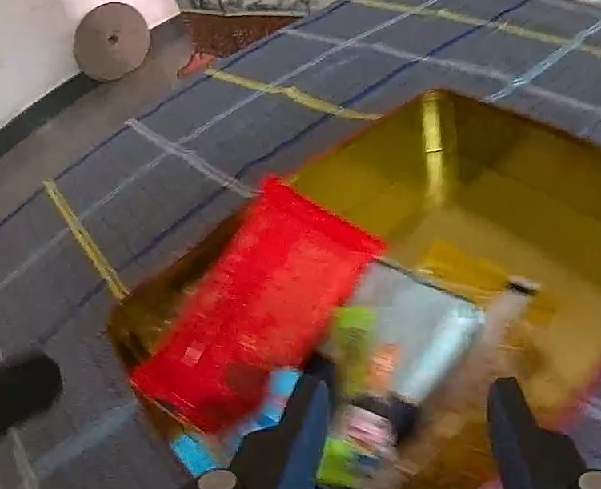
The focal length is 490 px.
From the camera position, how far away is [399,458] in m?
0.152

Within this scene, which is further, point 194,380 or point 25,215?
point 25,215

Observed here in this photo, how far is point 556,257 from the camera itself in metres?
0.230

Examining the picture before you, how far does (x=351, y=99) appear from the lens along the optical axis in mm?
401

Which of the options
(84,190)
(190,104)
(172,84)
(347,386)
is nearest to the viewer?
(347,386)

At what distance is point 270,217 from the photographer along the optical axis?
21.2cm

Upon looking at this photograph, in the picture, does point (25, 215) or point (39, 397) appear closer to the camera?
point (39, 397)

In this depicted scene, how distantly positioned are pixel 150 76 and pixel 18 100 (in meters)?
0.884

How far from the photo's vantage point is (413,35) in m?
0.470

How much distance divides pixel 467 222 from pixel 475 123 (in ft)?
0.204

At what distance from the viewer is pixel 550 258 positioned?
23.0 cm

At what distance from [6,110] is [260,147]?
2858 millimetres

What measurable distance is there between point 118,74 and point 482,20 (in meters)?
2.654

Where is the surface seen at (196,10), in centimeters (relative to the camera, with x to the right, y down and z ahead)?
(-51.1, -103.9, 201.9)

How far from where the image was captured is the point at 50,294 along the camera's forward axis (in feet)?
1.089

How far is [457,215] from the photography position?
271mm

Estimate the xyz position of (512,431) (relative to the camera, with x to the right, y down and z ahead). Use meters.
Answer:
(0.041, 0.037, 0.085)

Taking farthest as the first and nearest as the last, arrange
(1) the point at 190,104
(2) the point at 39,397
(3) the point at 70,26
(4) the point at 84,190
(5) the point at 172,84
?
(3) the point at 70,26 → (5) the point at 172,84 → (1) the point at 190,104 → (4) the point at 84,190 → (2) the point at 39,397

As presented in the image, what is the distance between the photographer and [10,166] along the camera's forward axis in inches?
94.29

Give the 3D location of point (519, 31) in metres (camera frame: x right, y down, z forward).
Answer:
(0.212, -0.221, 0.430)

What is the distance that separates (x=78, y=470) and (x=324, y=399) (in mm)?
181

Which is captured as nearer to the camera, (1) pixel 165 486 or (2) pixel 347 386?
(2) pixel 347 386

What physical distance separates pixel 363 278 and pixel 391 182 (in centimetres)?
11.0
